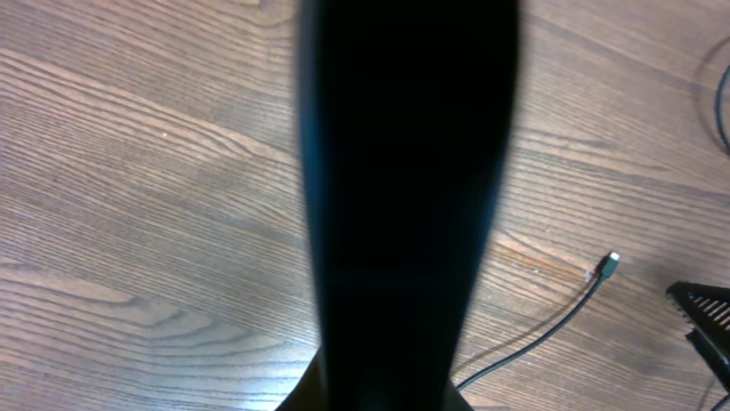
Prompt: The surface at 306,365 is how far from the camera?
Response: 335 mm

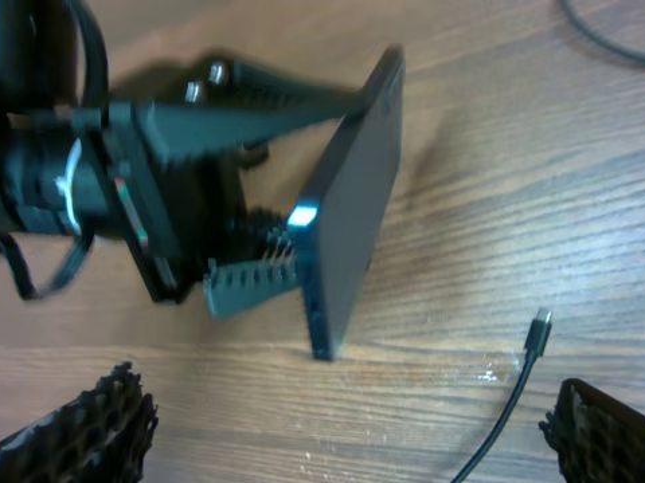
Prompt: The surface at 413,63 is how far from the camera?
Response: 351 mm

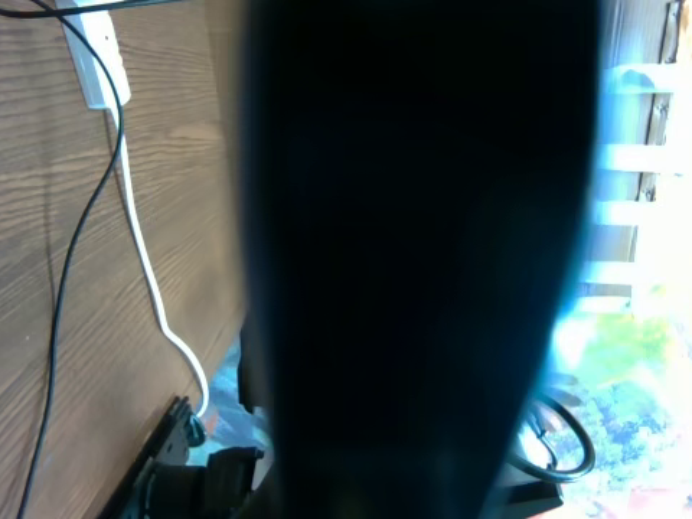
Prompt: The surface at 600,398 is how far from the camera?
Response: 1158 mm

